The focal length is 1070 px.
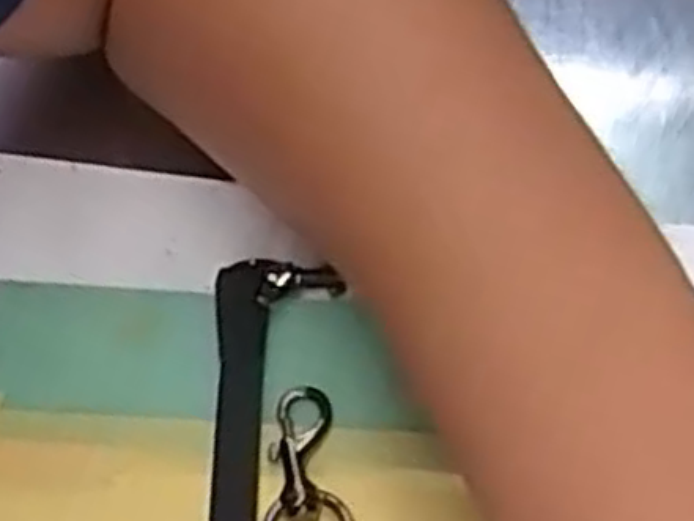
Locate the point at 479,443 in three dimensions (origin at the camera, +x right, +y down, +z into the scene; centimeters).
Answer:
(2.8, 3.9, 22.6)

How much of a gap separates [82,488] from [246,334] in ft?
0.195

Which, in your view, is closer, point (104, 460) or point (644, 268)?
point (644, 268)

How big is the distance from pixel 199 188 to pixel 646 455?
179 millimetres

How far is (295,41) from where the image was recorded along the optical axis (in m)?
0.274

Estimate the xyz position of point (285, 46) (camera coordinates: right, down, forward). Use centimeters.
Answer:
(-1.6, -5.5, 27.6)

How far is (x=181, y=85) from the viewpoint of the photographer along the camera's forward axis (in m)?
0.309

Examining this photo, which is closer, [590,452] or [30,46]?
[590,452]

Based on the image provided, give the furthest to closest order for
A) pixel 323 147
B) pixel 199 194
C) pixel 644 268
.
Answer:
pixel 199 194, pixel 323 147, pixel 644 268

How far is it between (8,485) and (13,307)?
5.6 centimetres

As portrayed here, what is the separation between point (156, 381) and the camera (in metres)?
0.302

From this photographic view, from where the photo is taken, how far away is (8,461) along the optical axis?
0.957 feet

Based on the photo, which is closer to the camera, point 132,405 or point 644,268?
point 644,268

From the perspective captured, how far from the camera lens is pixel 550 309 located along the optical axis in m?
0.223

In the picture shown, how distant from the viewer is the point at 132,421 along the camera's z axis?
295 millimetres

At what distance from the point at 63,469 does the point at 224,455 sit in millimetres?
45

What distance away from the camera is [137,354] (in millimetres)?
309

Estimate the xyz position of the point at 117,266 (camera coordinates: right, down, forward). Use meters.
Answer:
(-0.073, 0.002, 0.341)

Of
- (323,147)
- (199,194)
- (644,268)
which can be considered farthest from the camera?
(199,194)

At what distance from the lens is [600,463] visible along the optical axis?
20.1 centimetres

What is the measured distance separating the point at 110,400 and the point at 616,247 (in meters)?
0.148

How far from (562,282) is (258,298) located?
0.347ft

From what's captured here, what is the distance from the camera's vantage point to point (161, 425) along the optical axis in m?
0.294
